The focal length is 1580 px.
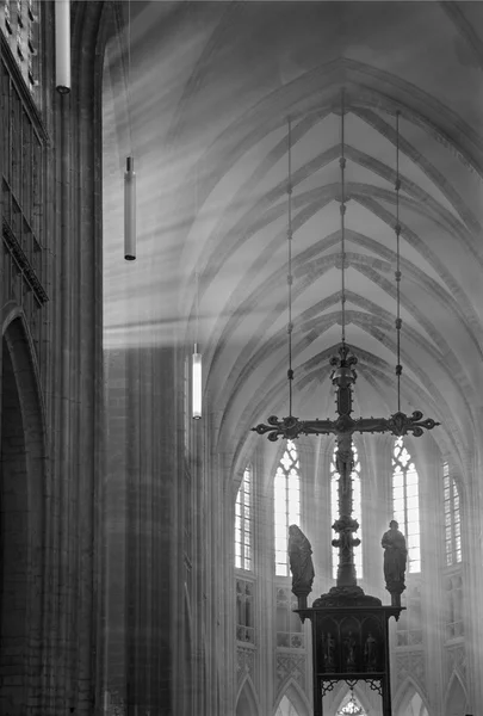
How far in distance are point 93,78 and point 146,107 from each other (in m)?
5.97

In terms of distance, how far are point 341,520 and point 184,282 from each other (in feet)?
24.8

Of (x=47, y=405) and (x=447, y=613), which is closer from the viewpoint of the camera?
(x=47, y=405)

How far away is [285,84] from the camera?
27219mm

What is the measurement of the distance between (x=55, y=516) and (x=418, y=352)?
24.3 meters

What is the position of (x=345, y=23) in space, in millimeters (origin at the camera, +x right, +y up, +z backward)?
(1693, 5458, -25781)

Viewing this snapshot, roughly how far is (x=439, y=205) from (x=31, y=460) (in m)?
16.3

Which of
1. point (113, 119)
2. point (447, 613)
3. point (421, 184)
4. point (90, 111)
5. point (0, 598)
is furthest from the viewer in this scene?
point (447, 613)

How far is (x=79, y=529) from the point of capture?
15672 mm

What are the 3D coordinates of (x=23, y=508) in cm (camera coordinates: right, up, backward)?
(-205, -142, -1484)

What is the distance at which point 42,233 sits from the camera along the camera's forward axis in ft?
51.6

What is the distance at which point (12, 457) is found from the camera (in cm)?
1493

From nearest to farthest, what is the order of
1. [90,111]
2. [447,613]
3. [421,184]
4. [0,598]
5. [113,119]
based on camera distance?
[0,598], [90,111], [113,119], [421,184], [447,613]

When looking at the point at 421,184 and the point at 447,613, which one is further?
the point at 447,613

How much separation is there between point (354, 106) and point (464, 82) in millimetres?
2670

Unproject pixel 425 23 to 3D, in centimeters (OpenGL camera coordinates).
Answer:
(286, 522, -2464)

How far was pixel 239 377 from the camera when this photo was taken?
37.4m

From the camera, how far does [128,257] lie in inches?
502

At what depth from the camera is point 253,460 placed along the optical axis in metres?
44.2

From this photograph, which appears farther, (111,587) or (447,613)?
(447,613)

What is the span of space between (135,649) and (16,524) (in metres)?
7.52

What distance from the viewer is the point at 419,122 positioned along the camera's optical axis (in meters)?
27.2

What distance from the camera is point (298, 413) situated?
4400 centimetres
